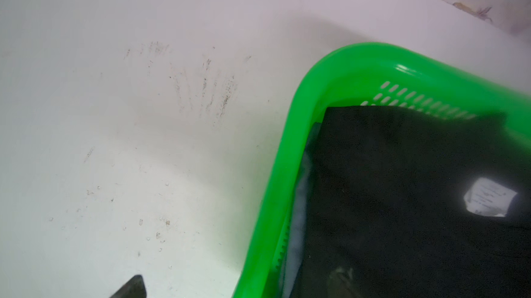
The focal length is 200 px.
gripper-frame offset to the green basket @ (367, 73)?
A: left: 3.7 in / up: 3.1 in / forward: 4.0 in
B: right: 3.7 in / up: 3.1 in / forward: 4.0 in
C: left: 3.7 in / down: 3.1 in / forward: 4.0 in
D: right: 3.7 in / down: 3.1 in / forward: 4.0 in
B
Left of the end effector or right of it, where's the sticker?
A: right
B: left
A
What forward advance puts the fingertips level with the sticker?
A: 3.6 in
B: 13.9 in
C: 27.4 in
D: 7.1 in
A
